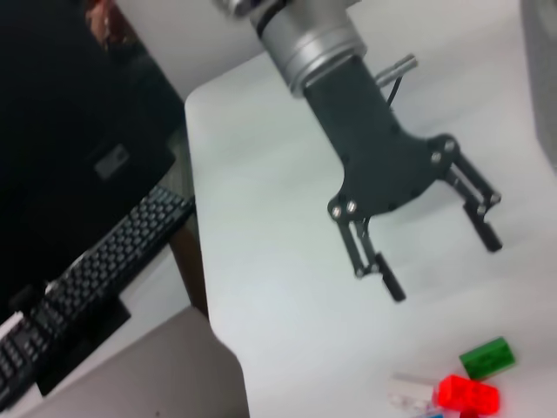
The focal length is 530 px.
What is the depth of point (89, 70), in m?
0.680
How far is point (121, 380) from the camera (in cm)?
75.7
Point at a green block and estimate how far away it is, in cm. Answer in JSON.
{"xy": [487, 357], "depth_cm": 34.7}
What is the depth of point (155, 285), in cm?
83.9
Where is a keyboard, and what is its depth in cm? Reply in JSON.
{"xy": [88, 288], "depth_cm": 85.8}
